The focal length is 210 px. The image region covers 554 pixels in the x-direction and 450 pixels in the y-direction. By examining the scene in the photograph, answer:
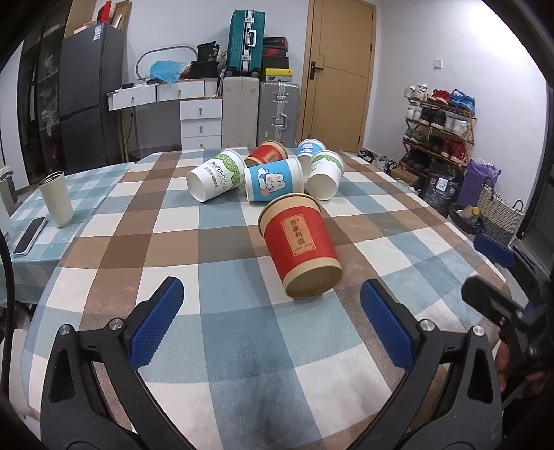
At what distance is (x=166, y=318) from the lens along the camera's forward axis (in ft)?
0.28

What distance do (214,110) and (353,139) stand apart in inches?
81.76

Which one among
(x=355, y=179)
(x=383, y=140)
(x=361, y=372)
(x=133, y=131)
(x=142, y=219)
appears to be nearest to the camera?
(x=361, y=372)

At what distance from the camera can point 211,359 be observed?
6.18 inches

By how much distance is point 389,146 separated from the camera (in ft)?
8.48

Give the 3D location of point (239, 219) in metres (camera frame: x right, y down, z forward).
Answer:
(-0.053, -0.002, 0.350)

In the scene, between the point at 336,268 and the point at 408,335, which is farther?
the point at 336,268

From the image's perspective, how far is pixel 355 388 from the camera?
0.14 metres

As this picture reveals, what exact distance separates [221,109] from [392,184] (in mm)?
1790

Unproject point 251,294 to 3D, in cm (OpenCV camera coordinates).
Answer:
(-2.3, 8.2, 22.7)

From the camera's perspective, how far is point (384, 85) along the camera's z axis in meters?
2.34

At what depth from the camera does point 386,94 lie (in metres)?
2.37

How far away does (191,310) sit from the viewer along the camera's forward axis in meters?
0.20

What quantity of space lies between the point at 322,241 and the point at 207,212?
226 millimetres

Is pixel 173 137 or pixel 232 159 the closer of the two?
pixel 232 159

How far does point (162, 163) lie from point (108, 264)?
1.381 feet

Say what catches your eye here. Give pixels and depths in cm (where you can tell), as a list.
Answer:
- beige tumbler (56, 199)
- shoe rack (438, 128): 149.1 cm
- phone (29, 235)
- red paper cup (300, 242): 20.3 cm
- blue rabbit cup (272, 179): 35.0 cm
- white green-leaf cup (215, 175): 36.1 cm

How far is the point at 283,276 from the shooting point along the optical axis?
0.20m
